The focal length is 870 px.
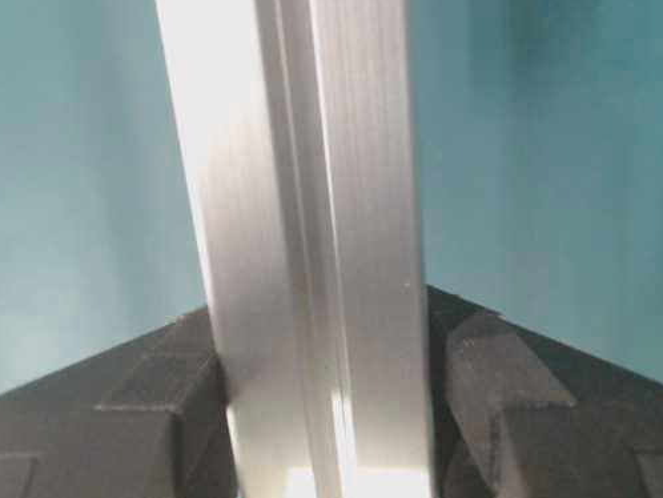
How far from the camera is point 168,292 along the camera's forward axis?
402 millimetres

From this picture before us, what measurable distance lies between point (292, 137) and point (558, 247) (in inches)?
11.85

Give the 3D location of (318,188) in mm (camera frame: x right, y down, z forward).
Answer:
(-2, -8, 112)

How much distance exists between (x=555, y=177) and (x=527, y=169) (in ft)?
0.042

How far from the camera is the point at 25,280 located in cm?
40.2

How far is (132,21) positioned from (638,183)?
227 millimetres

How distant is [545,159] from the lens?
0.376m

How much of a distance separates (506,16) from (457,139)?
0.054 m

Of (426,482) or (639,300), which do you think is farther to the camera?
(639,300)

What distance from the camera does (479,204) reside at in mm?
385

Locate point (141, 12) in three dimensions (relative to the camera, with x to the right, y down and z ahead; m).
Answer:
(-0.078, -0.097, 0.358)

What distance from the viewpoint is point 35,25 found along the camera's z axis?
14.20 inches

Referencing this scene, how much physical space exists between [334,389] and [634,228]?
29.7cm

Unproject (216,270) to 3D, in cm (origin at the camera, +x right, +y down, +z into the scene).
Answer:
(-1.5, 0.3, 11.2)

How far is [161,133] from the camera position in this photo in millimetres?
377

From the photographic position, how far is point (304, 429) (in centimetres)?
11.9

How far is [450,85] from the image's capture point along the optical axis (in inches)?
14.43

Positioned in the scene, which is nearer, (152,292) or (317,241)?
(317,241)

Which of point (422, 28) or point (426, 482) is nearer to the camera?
point (426, 482)

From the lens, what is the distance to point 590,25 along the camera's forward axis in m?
0.355

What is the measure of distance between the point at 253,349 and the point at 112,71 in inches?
11.03
